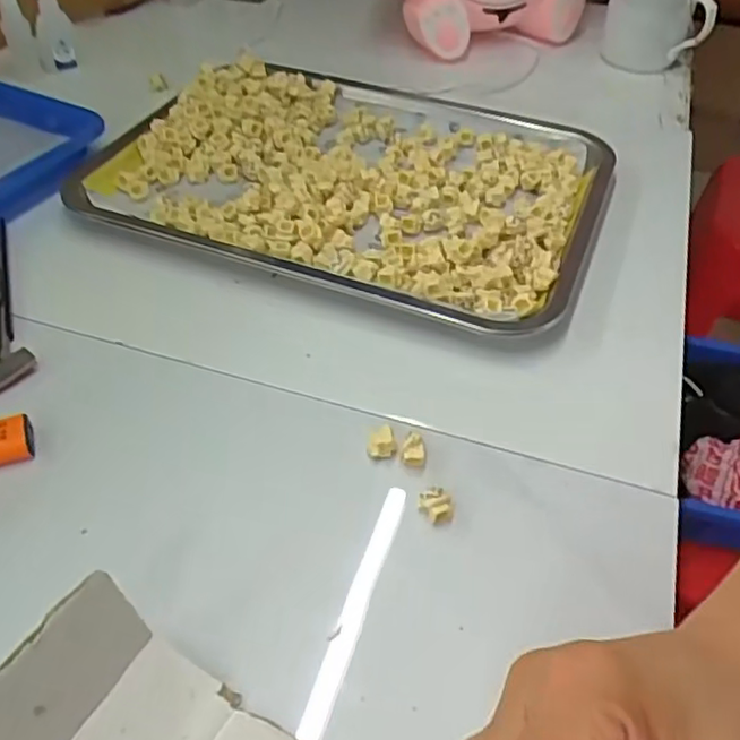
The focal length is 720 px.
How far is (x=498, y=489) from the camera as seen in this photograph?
356 mm

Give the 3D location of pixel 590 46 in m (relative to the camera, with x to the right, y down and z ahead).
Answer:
(0.222, -0.325, 0.723)

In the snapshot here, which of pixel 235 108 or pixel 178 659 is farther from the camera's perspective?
pixel 235 108

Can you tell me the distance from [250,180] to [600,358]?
28.5 centimetres

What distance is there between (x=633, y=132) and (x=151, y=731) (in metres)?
0.589

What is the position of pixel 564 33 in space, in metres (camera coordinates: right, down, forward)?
(0.207, -0.359, 0.767)

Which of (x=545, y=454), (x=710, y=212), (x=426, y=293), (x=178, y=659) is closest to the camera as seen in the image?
(x=178, y=659)

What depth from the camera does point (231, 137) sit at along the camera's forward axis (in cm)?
55.8

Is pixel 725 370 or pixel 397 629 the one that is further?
pixel 725 370

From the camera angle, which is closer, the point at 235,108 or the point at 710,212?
the point at 235,108

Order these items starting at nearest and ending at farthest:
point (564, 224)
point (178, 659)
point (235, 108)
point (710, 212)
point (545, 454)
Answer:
point (178, 659) < point (545, 454) < point (564, 224) < point (235, 108) < point (710, 212)

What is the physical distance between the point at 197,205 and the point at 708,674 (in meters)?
0.420

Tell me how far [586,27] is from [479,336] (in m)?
0.518

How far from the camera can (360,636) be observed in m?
0.303

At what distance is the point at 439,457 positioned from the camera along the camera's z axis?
364 mm

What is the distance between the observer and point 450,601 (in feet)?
1.039

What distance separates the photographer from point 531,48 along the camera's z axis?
73.1 cm

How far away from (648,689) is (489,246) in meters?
0.332

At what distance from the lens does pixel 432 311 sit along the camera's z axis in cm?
41.9

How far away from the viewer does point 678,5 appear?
2.250ft

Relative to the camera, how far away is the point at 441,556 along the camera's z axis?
33.1 centimetres

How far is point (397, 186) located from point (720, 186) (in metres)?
0.702

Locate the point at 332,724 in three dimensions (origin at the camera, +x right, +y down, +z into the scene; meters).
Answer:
(-0.015, 0.137, 0.278)
